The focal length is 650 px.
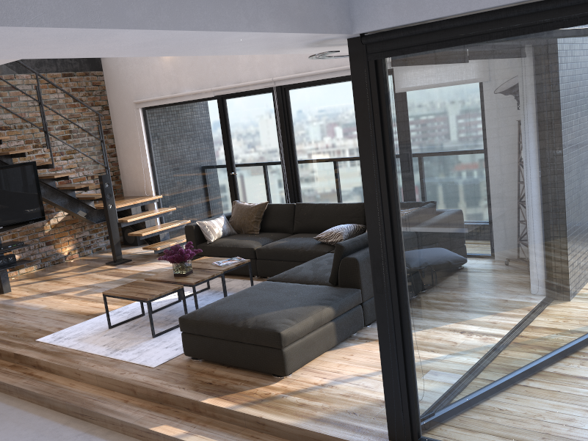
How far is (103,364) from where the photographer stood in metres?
5.04

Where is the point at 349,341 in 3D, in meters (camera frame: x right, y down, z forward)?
(0.42, 0.91, 4.88)

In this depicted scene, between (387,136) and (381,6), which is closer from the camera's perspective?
(381,6)

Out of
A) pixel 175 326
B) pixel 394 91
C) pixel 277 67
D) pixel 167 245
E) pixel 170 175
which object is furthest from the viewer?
pixel 170 175

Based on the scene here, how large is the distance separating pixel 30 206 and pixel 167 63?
2.68 m

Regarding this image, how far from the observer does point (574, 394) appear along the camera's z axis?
110 inches

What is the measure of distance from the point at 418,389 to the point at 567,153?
138 centimetres

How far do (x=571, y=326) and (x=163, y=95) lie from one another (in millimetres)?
7406

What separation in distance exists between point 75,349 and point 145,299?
730 mm

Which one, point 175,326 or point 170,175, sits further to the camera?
point 170,175

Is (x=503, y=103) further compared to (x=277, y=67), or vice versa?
(x=277, y=67)

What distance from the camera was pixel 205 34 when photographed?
7.44 ft

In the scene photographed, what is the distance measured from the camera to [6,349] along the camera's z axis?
18.7ft

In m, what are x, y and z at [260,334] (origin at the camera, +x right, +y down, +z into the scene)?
(-0.22, 0.76, 4.34)

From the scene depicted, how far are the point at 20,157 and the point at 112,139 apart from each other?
6.87 feet

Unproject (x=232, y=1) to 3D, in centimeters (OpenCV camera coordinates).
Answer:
(-22, -77, 229)

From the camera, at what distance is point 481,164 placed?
9.28 feet

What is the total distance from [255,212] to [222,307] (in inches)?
115

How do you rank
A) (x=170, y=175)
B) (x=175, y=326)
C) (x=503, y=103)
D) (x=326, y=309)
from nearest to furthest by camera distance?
(x=503, y=103) < (x=326, y=309) < (x=175, y=326) < (x=170, y=175)

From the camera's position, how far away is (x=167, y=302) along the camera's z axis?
21.4ft

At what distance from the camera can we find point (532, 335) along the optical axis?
2.85 meters

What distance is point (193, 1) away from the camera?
2147mm

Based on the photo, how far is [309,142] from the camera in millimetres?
7864
